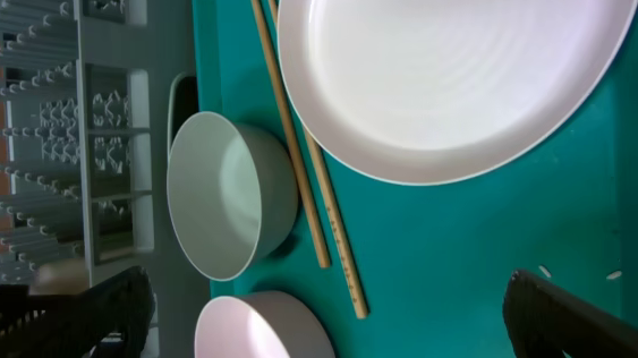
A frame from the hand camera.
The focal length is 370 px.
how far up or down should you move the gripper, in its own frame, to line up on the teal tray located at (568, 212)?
23 mm down
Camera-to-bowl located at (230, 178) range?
317 mm
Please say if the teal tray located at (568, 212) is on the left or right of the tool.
right
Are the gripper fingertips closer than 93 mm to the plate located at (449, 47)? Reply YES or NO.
NO
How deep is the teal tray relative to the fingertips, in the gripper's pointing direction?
69 mm
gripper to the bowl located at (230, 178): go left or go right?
left
